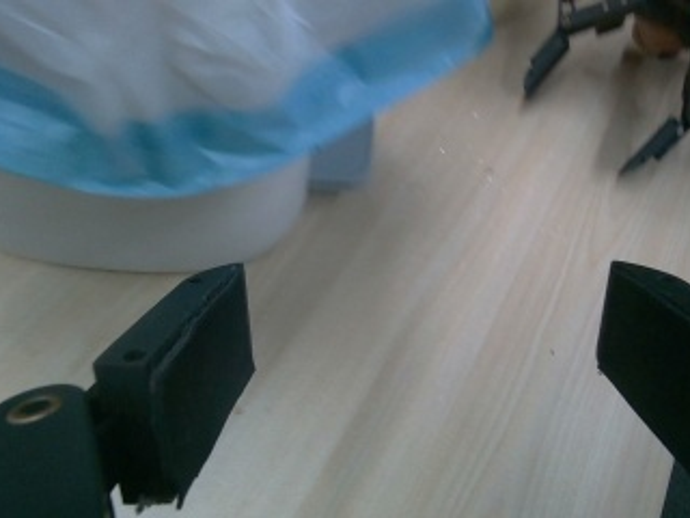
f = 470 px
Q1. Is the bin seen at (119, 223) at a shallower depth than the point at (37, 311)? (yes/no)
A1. yes

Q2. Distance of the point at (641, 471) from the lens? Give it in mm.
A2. Its depth is about 214 mm.

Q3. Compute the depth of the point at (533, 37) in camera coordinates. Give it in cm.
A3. It's about 34 cm away.

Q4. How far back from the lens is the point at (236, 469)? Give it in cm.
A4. Roughly 20 cm.

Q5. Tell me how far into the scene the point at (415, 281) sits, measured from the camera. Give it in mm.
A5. Around 248 mm.

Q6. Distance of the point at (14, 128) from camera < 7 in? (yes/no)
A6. yes

